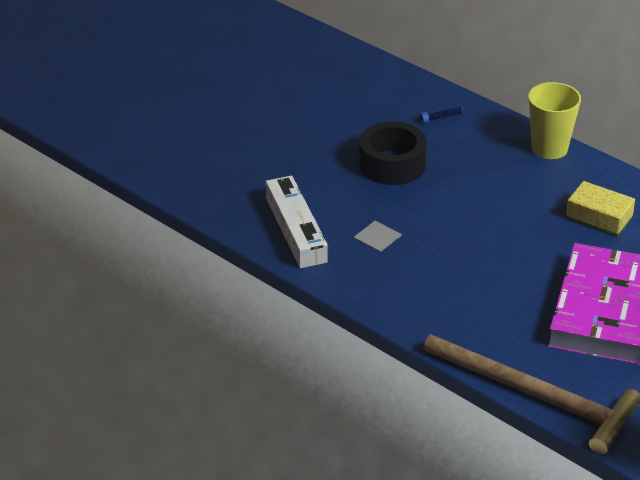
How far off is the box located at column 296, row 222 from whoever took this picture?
8.4 feet
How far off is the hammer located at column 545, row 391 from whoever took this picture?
7.5 feet
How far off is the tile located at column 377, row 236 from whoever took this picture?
8.5 feet
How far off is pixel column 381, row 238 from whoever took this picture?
8.5 feet
